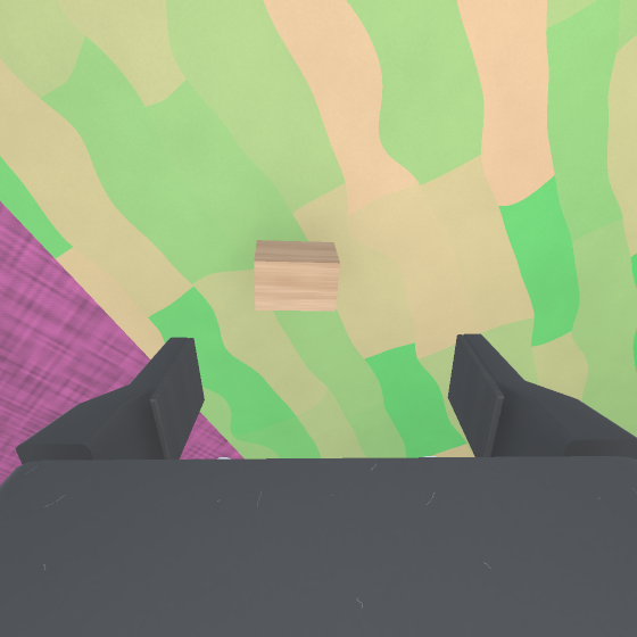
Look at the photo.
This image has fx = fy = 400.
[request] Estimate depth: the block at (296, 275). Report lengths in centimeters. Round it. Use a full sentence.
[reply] The block at (296, 275) lies at roughly 15 centimetres from the camera.
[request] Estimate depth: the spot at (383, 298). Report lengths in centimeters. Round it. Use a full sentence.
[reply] The spot at (383, 298) lies at roughly 19 centimetres from the camera.
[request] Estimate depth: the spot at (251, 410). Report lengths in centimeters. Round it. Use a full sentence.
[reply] The spot at (251, 410) lies at roughly 22 centimetres from the camera.
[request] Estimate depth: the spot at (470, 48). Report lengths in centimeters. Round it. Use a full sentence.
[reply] The spot at (470, 48) lies at roughly 14 centimetres from the camera.
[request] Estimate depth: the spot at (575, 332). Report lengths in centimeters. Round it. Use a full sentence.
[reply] The spot at (575, 332) lies at roughly 21 centimetres from the camera.
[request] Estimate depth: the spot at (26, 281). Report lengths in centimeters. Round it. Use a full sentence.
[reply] The spot at (26, 281) lies at roughly 17 centimetres from the camera.
